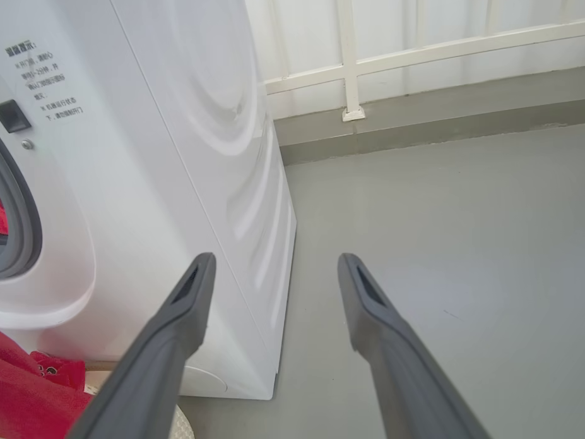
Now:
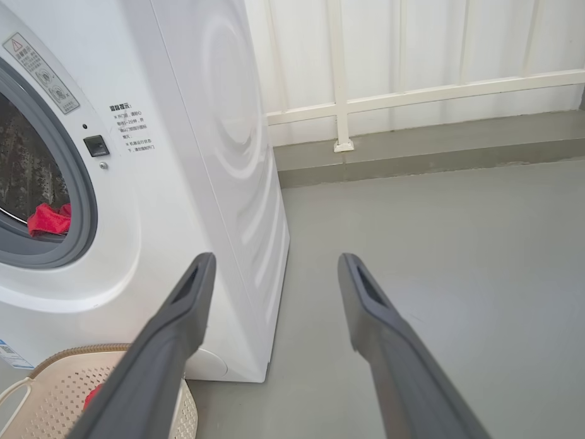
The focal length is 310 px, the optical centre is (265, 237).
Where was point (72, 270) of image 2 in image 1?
[28, 280]
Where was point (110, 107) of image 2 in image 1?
[7, 51]
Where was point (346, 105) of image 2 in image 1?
[356, 66]
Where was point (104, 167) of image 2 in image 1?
[29, 146]
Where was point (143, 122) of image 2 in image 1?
[58, 71]
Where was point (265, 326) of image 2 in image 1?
[271, 332]
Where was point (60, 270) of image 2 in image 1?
[13, 281]
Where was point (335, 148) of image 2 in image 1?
[344, 116]
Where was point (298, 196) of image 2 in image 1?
[304, 174]
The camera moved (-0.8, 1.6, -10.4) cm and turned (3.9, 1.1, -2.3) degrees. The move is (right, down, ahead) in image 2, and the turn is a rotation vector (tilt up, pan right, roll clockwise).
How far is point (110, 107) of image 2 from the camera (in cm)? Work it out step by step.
In image 1: (7, 51)
Lens distortion: too large to triangulate
Depth by eye ≈ 28.7 cm
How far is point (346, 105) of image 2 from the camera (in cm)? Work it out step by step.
In image 1: (356, 66)
Lens distortion: small
Without the rotation = (356, 66) rotated by (-3.9, -1.1, 2.3) degrees = (353, 97)
Disparity in y = 97 - 105 = -8 px, too small to triangulate
Depth by eye ≈ 113.8 cm
